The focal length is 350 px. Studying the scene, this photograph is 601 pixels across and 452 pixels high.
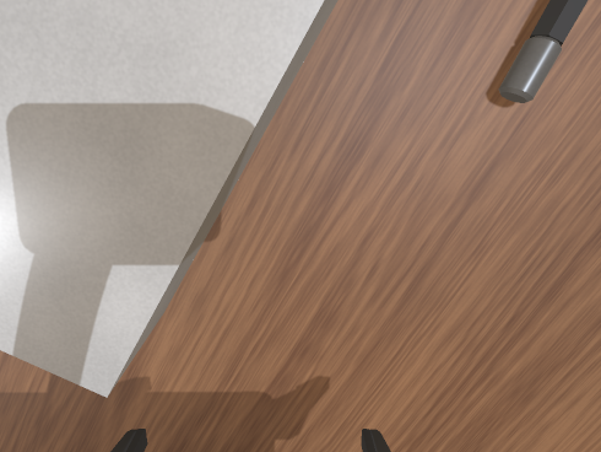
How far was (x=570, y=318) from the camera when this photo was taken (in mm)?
120

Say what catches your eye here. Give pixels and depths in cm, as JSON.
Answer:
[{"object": "block", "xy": [87, 124], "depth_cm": 6.1}]

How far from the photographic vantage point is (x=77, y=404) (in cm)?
12.3

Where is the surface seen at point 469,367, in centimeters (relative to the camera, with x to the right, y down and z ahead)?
(6.0, 5.1, 12.4)

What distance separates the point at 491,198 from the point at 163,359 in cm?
12.0

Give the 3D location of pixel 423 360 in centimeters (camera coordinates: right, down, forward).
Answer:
(4.3, 4.8, 12.3)

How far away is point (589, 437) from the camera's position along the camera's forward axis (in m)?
0.135

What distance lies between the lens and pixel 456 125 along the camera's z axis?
102 mm

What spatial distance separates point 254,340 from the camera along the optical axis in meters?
0.118

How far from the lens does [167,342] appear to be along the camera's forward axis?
11.7 centimetres

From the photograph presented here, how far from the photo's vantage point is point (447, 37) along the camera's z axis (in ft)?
0.313

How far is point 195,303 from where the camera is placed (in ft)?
0.373
